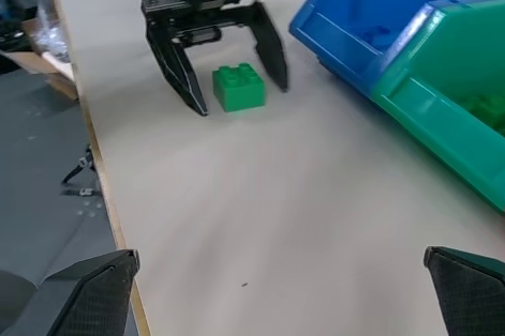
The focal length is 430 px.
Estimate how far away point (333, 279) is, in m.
0.212
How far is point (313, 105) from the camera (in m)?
0.322
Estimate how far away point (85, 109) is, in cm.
31.5
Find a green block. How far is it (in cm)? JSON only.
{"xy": [238, 86], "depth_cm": 30.3}
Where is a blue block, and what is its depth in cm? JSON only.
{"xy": [357, 21], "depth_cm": 36.0}
